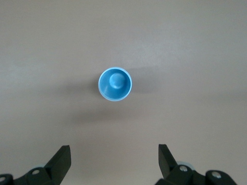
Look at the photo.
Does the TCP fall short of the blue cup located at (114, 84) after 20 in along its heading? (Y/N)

N

